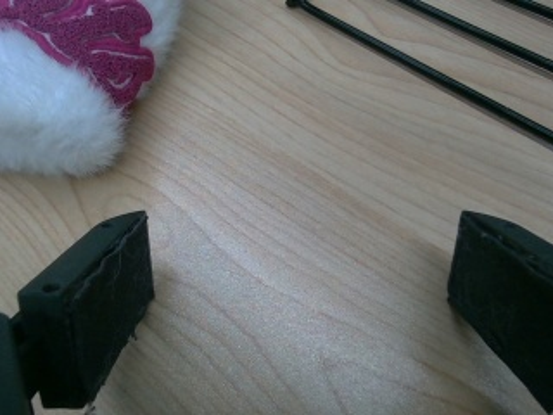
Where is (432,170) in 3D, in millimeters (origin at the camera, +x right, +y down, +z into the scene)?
(50, -12, 121)

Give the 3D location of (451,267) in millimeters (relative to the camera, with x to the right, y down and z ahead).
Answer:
(45, 15, 97)

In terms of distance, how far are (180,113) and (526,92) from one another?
0.124 m

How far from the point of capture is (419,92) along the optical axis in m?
0.137

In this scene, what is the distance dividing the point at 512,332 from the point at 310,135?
0.081 m

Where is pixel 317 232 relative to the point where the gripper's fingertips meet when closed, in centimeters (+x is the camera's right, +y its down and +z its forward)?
(0.5, 0.1, -0.3)

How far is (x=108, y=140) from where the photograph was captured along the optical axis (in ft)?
0.379

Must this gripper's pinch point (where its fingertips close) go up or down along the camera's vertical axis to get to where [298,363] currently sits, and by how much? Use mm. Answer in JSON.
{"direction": "down", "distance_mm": 32}

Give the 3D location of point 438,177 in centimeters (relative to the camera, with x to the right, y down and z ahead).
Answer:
(5.1, -1.0, 11.9)

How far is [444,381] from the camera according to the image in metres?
0.091

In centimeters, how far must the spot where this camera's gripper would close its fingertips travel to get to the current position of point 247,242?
1.6

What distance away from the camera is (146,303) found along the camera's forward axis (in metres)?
0.095

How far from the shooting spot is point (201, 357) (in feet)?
0.306

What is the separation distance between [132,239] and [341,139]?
0.078m

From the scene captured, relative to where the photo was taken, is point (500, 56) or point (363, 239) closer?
point (363, 239)

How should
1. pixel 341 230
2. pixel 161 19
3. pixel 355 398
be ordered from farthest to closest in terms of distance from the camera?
pixel 161 19, pixel 341 230, pixel 355 398

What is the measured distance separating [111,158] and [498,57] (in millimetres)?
147

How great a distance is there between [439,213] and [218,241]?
0.066m

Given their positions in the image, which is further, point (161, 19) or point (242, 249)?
point (161, 19)

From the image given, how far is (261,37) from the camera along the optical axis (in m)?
0.151

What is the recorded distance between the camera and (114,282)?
0.226ft

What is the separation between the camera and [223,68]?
0.142 meters

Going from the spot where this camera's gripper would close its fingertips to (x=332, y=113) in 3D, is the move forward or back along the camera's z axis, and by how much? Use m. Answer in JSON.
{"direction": "forward", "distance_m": 0.019}

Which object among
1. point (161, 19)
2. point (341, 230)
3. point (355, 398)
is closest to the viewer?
point (355, 398)

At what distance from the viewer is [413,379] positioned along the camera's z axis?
9.2cm

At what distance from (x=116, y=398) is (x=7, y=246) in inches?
2.19

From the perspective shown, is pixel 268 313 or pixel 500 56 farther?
pixel 500 56
